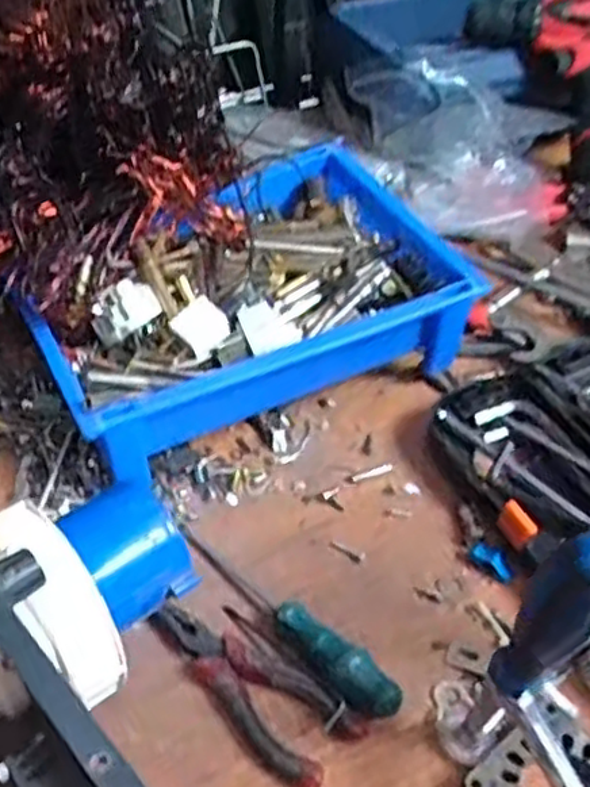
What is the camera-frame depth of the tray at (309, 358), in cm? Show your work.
Edges: (70, 415), (435, 232)
Actual span parallel to the image plane ≈ 31.8 cm
Apparent span = sqrt((435 - 70)^2 + (415 - 232)^2) = 408 px
Focal length ≈ 820 px
Depth = focal length * actual span / apparent span = 820 * 31.8 / 408 = 63.9 cm
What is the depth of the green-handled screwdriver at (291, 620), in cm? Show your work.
Edges: (179, 528), (401, 702)
Actual span parallel to the image plane ≈ 17.2 cm
Apparent span = sqrt((401 - 179)^2 + (702 - 528)^2) = 282 px
Depth = focal length * actual span / apparent span = 820 * 17.2 / 282 = 50.0 cm
